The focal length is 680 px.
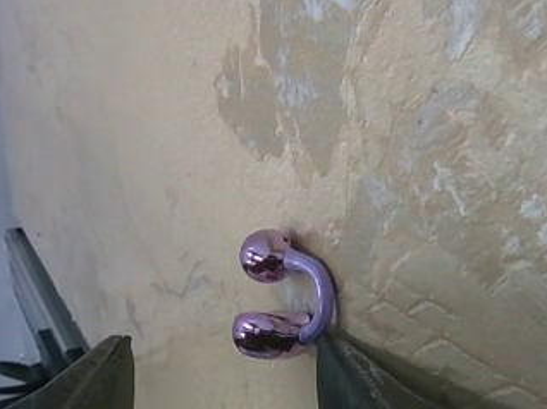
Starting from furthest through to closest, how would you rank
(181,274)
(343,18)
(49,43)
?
(49,43), (181,274), (343,18)

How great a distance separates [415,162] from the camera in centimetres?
11.7

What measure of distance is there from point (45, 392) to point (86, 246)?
27.8 cm

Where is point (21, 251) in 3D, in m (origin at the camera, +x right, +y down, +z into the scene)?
(-0.250, 0.047, 0.654)

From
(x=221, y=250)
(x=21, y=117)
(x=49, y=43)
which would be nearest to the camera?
(x=221, y=250)

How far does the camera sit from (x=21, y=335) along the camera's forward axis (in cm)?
72.8

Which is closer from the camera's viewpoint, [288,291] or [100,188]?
[288,291]

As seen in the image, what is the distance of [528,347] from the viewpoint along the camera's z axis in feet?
0.327

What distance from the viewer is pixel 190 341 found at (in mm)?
236

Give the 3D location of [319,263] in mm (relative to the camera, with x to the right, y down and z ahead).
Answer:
(10, 13, 148)

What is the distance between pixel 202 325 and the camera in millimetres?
223

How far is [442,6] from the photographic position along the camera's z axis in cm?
10.7

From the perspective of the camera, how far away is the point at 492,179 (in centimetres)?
10.2

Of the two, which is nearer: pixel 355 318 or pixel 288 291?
pixel 355 318

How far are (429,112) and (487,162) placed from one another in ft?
0.048

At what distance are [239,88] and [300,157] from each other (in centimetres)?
3.2

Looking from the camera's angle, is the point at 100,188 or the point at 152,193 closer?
the point at 152,193

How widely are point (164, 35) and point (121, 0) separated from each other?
4.4 cm

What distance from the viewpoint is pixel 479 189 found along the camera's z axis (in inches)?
4.13

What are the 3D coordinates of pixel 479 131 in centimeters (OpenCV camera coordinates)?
(3.0, -1.1, 10.3)

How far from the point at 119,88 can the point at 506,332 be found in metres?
0.200

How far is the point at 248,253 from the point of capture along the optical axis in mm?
155
